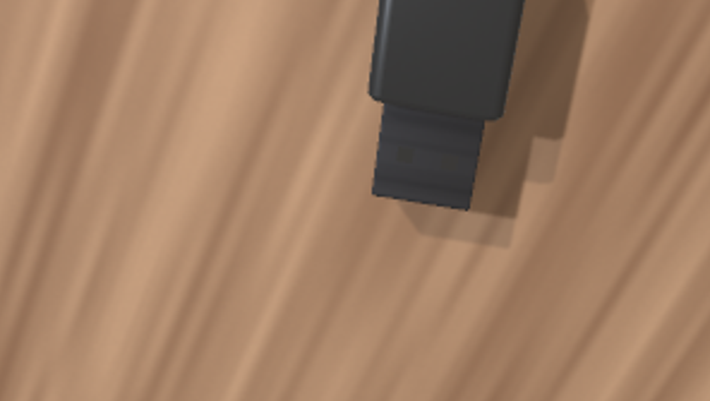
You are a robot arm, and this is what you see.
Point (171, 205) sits 122mm from the camera.
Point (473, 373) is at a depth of 125mm.
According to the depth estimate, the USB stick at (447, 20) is 100mm from the camera.
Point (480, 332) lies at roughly 122mm from the camera.
